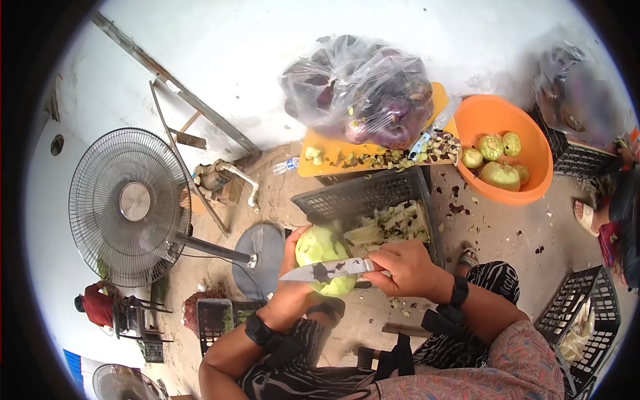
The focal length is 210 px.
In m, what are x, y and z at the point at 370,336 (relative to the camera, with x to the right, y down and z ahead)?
(0.124, 0.485, 0.682)

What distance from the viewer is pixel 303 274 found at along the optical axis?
228mm

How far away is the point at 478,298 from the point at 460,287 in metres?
0.035

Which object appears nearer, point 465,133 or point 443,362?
point 443,362

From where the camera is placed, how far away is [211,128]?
106.4cm

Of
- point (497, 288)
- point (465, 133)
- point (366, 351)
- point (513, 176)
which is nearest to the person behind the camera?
point (497, 288)

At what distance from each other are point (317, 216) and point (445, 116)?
2.102 feet

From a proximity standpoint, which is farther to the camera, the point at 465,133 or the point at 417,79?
the point at 465,133

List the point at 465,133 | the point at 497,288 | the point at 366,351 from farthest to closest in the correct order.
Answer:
the point at 465,133, the point at 366,351, the point at 497,288

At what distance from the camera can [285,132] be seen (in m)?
1.201

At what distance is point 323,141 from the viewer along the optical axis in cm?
75.2

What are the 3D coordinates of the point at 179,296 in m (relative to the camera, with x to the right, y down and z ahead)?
(-1.381, 0.735, 1.270)

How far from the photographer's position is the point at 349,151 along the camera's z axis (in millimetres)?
698

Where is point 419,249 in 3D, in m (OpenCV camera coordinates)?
(0.112, 0.052, 0.265)

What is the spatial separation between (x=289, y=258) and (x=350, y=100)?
35.9 centimetres

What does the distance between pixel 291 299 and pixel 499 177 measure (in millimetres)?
780

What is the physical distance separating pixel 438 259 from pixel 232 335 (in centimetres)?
49.2

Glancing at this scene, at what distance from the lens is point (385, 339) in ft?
2.114

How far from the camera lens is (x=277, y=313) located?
252 millimetres

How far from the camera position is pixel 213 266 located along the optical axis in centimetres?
123.4

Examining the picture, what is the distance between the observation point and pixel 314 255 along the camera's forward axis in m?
0.255

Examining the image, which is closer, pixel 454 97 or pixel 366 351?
pixel 366 351

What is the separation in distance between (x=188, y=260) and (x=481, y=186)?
6.688 ft
